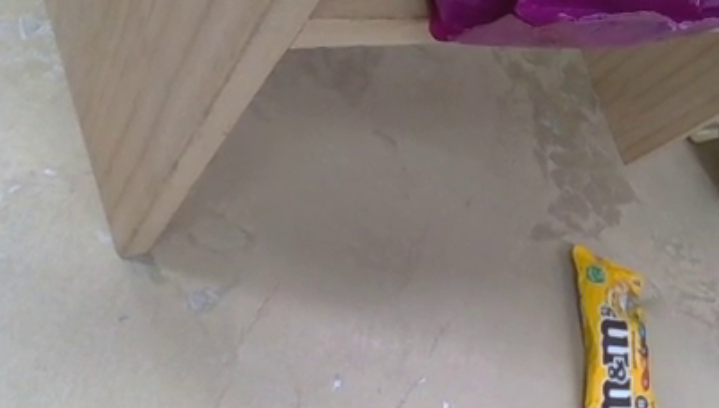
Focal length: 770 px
**Question:** The point at <378, 4> and the point at <296, 263>: distance (cm)? Return JSON.
**Answer:** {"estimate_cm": 22.3}

**Question:** camera to the point at <378, 4> distance pls
Report lengths in cm. Return JSON.
**Answer:** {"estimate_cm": 23.6}

**Question:** Where along the depth axis is the point at <88, 85>, counting from the camera (cm)? Return JSON.
**Answer:** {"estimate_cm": 38.1}

**Question:** For the point at <201, 95> and the point at <456, 373>, which is farther from the camera? Return JSON.
**Answer:** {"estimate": "point at <456, 373>"}

**Question:** Let me know whether the point at <394, 183> is farther from the camera than 85 cm. Return JSON.
**Answer:** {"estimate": false}

**Question:** The point at <287, 122> is how far from the camera (cm)? Return JSON.
**Answer:** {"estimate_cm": 46.6}

**Question:** distance from camera to the point at <296, 263> (cm)? Return JSON.
**Answer:** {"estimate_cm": 43.5}

